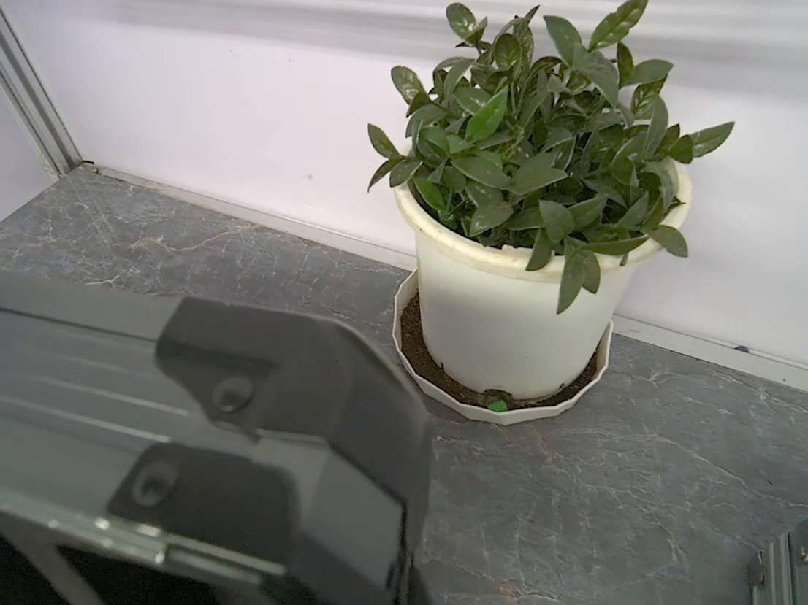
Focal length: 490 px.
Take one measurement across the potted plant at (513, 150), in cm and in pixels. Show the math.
Real size ≈ 14.3 cm
Endpoints: (431, 78), (642, 263)
Size in the image = √((642 - 431)² + (263 - 78)²) = 281 px
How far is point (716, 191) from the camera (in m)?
0.326
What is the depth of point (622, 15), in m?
0.208
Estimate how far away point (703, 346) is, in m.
0.369
